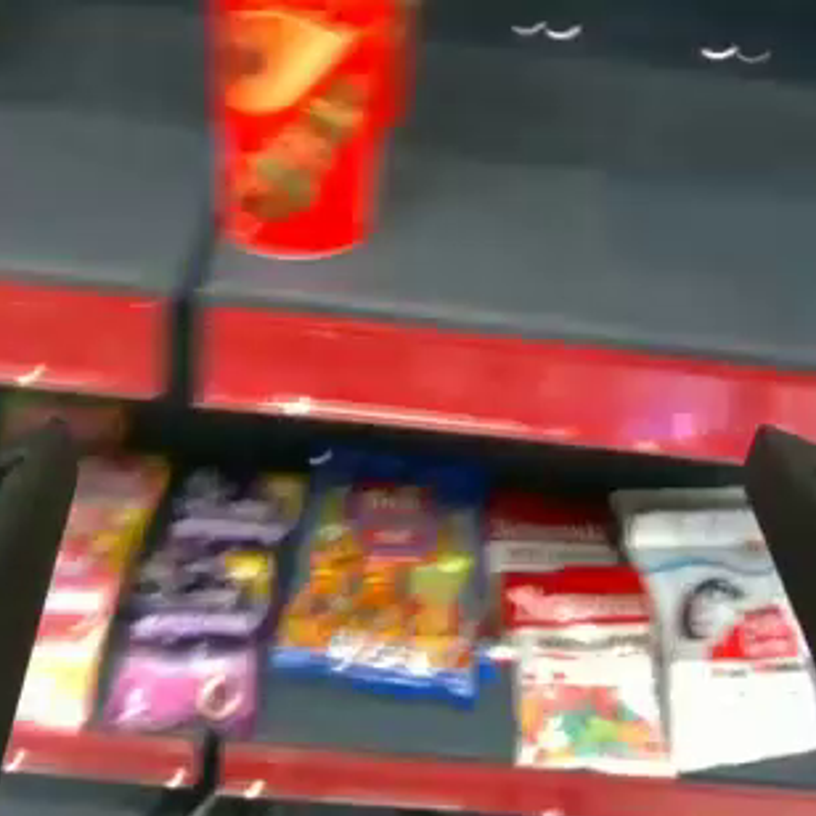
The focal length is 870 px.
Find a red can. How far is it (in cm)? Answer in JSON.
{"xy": [308, 54], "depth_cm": 31.0}
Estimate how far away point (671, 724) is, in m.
0.69
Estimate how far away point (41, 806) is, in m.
0.97
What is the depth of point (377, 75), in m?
0.33
